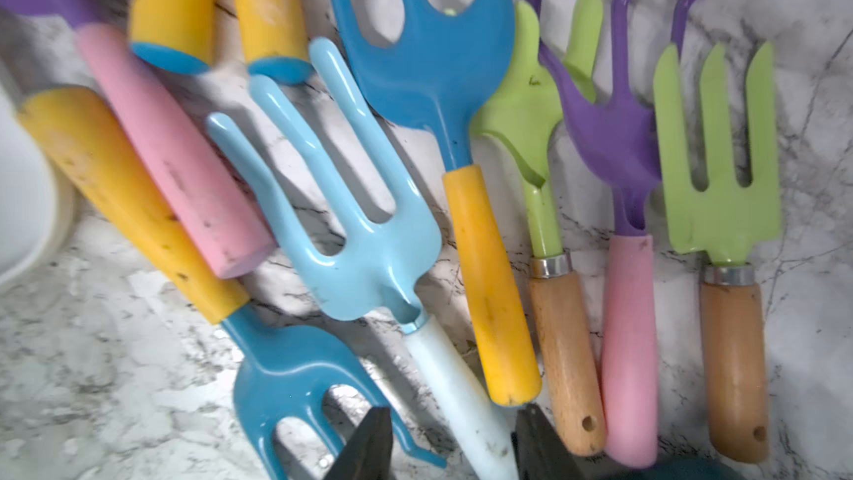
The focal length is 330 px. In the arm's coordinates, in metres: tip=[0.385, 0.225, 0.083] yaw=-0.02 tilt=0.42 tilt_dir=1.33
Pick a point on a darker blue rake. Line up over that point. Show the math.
Darker blue rake: pixel (293, 388)
Spot straight below the gripper: (443, 349)
Gap right in the picture ≈ -0.070 m
Gap up in the picture ≈ -0.018 m
Picture right, in the arm's axes = (cos(yaw), sin(yaw)) = (cos(-0.02), sin(-0.02)) = (1.000, -0.020)
Picture up, in the arm's axes = (-sin(yaw), cos(yaw)) = (0.020, 1.000)
Move = gap right × picture right + gap up × picture up = -0.070 × (1.000, -0.020) + (-0.018) × (0.020, 1.000) = (-0.070, -0.017) m
Goal = tip + move = (0.385, 0.225) + (-0.070, -0.017) = (0.315, 0.208) m
Length of the move = √((-0.070)² + (-0.017)²) = 0.072 m
Lined up before moving (within 0.02 m)? 0.072 ≥ 0.02, so no
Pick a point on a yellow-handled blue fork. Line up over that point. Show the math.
Yellow-handled blue fork: pixel (484, 269)
Spot straight below the gripper: (443, 349)
Gap right in the picture ≈ 0.017 m
Gap up in the picture ≈ 0.035 m
Picture right, in the arm's axes = (cos(yaw), sin(yaw)) = (cos(-0.02), sin(-0.02)) = (1.000, -0.020)
Picture up, in the arm's axes = (-sin(yaw), cos(yaw)) = (0.020, 1.000)
Move = gap right × picture right + gap up × picture up = 0.017 × (1.000, -0.020) + 0.035 × (0.020, 1.000) = (0.018, 0.035) m
Goal = tip + move = (0.385, 0.225) + (0.018, 0.035) = (0.403, 0.260) m
Length of the move = √(0.018² + 0.035²) = 0.039 m
Lined up before moving (within 0.02 m)? 0.039 ≥ 0.02, so no
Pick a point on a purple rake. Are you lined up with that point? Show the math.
Purple rake: pixel (613, 146)
Spot straight below the gripper: (443, 349)
Gap right in the picture ≈ 0.077 m
Gap up in the picture ≈ 0.088 m
Picture right, in the arm's axes = (cos(yaw), sin(yaw)) = (cos(-0.02), sin(-0.02)) = (1.000, -0.020)
Picture up, in the arm's axes = (-sin(yaw), cos(yaw)) = (0.020, 1.000)
Move = gap right × picture right + gap up × picture up = 0.077 × (1.000, -0.020) + 0.088 × (0.020, 1.000) = (0.079, 0.086) m
Goal = tip + move = (0.385, 0.225) + (0.079, 0.086) = (0.464, 0.311) m
Length of the move = √(0.079² + 0.086²) = 0.117 m
Lined up (within 0.02 m)? 0.117 ≥ 0.02, so no
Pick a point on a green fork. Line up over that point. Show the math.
Green fork: pixel (721, 182)
Spot straight below the gripper: (443, 349)
Gap right in the picture ≈ 0.135 m
Gap up in the picture ≈ 0.074 m
Picture right, in the arm's axes = (cos(yaw), sin(yaw)) = (cos(-0.02), sin(-0.02)) = (1.000, -0.020)
Picture up, in the arm's axes = (-sin(yaw), cos(yaw)) = (0.020, 1.000)
Move = gap right × picture right + gap up × picture up = 0.135 × (1.000, -0.020) + 0.074 × (0.020, 1.000) = (0.136, 0.071) m
Goal = tip + move = (0.385, 0.225) + (0.136, 0.071) = (0.521, 0.296) m
Length of the move = √(0.136² + 0.071²) = 0.153 m
Lined up before moving (within 0.02 m)? 0.153 ≥ 0.02, so no
